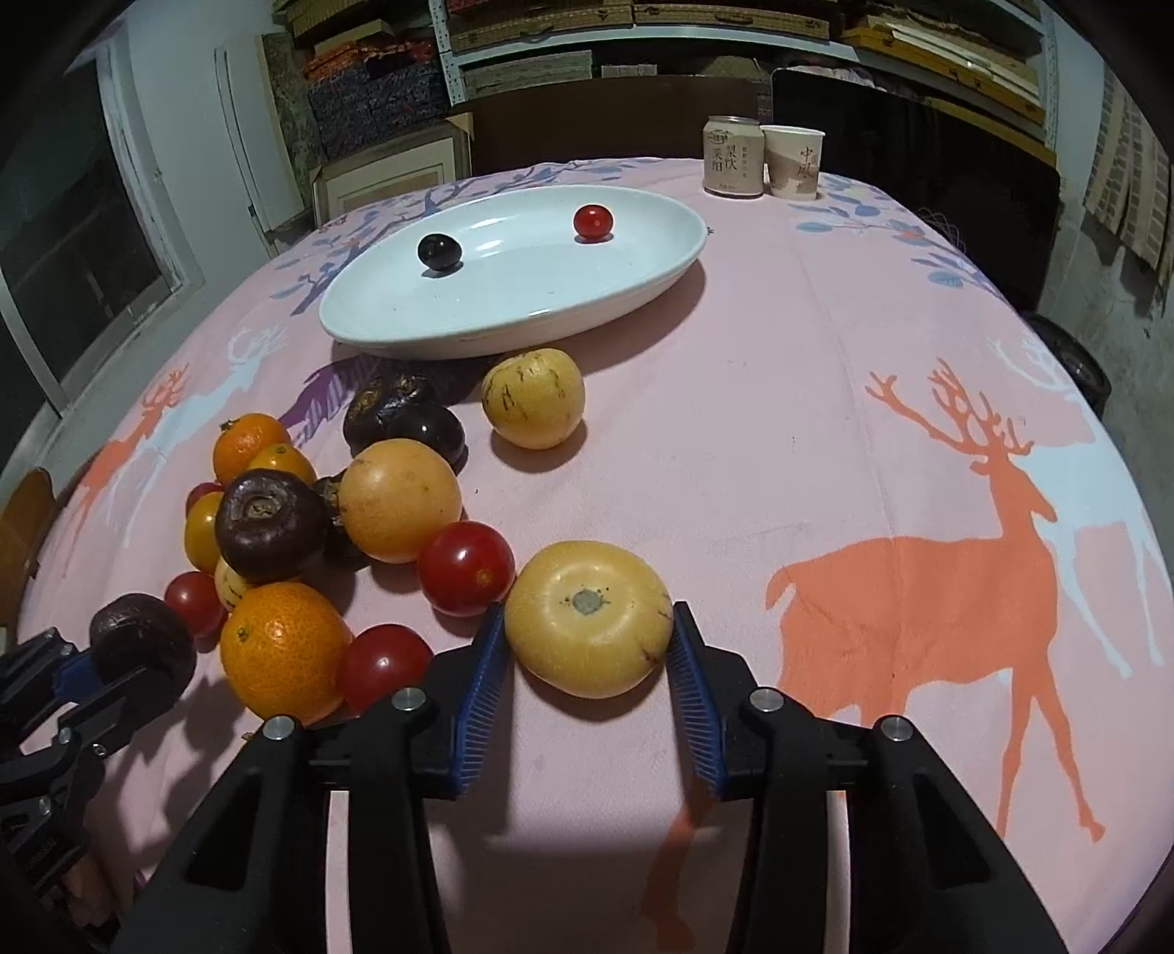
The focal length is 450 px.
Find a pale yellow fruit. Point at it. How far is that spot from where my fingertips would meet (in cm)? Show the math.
Where the fingertips would meet: pixel (594, 624), depth ≈ 12.9 cm
Pale yellow fruit: pixel (587, 616), depth ≈ 10.4 cm
Ahead = object depth − fingertip depth = 10.4 − 12.9 = -2.5 cm
Right of the fingertips ≈ -0.2 cm
Down from the fingertips ≈ -0.9 cm
Distance = √(ahead² + right² + down²) = √((-2.5)² + (-0.2)² + (-0.9)²) = 2.7 cm
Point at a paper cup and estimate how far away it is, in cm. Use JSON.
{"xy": [793, 160], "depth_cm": 33.2}
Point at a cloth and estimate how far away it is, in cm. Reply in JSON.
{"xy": [916, 410], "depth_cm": 16.8}
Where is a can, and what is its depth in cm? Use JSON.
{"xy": [731, 155], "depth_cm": 33.9}
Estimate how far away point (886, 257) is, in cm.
26.8
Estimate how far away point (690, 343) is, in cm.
21.5
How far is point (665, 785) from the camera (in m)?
0.10
